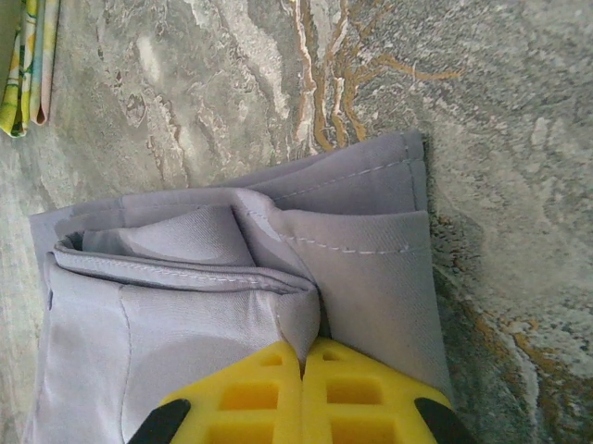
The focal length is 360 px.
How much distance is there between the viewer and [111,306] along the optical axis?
14.5 cm

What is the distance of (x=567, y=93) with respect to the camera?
0.211ft

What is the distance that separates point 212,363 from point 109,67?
177 mm

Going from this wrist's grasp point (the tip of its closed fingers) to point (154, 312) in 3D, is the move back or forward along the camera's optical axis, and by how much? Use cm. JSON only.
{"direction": "forward", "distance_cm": 3.6}

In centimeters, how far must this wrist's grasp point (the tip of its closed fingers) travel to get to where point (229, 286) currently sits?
3.0

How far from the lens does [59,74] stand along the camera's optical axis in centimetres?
26.4

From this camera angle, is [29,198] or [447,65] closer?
[447,65]

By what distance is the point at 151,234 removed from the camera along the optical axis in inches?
4.98

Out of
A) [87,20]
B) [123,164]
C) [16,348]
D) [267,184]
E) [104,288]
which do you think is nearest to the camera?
[267,184]

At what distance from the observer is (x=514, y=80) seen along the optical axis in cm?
7.0

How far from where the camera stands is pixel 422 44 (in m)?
0.08

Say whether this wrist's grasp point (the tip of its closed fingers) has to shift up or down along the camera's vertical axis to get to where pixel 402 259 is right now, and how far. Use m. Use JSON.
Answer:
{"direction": "up", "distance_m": 0.028}

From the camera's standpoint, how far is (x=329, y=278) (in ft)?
0.29

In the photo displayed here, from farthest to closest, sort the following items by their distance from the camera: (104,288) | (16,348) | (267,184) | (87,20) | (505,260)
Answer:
1. (16,348)
2. (87,20)
3. (104,288)
4. (267,184)
5. (505,260)

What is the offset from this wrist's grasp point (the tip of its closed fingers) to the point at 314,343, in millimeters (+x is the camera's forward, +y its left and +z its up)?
(-5, -3, 6)

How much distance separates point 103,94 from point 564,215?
0.746 feet

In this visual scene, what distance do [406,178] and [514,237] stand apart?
0.082ft

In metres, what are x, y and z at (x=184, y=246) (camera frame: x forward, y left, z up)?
(0.116, 0.036, -0.008)

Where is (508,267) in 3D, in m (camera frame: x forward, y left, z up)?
(0.071, -0.041, -0.009)

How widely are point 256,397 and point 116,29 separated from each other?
0.685ft

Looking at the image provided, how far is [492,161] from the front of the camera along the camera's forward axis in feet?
0.24

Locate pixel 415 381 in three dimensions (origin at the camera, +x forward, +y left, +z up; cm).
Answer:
(6.9, -2.3, -3.1)

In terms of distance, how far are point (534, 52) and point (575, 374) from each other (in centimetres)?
6.0

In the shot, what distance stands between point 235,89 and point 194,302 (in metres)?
0.07

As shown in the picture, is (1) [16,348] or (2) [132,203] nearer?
(2) [132,203]

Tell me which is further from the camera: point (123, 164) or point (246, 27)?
point (123, 164)

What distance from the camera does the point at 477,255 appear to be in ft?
0.24
